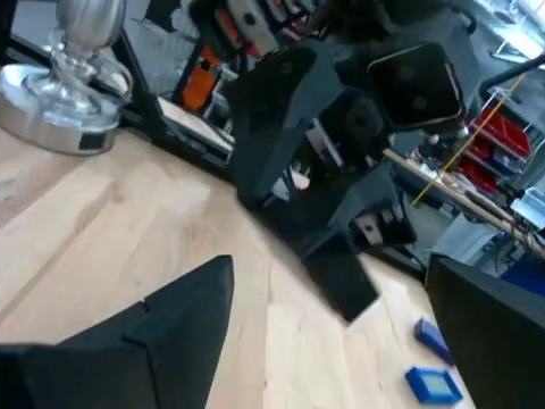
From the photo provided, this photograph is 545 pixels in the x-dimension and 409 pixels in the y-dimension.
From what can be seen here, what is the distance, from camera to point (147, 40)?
8.418 feet

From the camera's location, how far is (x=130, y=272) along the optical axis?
0.32 m

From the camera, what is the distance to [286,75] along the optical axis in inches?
6.68

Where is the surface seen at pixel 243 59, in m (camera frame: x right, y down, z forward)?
(-0.015, -0.075, 0.191)

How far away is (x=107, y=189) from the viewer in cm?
38.5

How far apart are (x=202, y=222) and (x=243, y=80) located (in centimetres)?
26.4

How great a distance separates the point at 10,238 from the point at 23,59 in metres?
0.31

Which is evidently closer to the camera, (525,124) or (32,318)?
(32,318)

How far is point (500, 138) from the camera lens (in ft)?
13.73

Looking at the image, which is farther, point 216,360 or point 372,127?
point 372,127

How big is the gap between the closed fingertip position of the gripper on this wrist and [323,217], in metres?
0.06

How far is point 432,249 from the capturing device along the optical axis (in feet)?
10.85

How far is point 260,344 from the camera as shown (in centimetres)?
32.4

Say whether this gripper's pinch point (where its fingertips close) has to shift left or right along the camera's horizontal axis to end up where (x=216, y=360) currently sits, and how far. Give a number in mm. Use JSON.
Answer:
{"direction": "left", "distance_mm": 31}

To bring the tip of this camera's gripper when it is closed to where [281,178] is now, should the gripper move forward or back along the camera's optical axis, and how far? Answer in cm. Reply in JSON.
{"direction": "forward", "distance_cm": 4.8}

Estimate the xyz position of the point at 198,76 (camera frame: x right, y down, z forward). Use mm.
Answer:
(-450, -778, 2256)

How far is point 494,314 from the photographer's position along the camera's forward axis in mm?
72

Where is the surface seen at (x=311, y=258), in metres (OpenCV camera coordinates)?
(0.018, 0.024, 0.162)

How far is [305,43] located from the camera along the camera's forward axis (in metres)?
0.17

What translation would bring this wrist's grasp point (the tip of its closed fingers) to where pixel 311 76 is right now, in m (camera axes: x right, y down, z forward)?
(0.001, -0.077, 0.056)

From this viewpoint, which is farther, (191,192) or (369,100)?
(191,192)

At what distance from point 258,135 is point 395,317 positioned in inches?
15.89

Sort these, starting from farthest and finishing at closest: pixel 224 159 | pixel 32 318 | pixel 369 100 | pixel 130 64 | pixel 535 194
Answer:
pixel 535 194 → pixel 224 159 → pixel 130 64 → pixel 32 318 → pixel 369 100

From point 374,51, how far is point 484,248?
3.44 metres

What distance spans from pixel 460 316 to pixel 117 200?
35.8 cm

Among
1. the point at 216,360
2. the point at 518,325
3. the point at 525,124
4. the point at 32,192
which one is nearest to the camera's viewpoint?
the point at 518,325

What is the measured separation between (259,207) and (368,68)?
4.18 inches
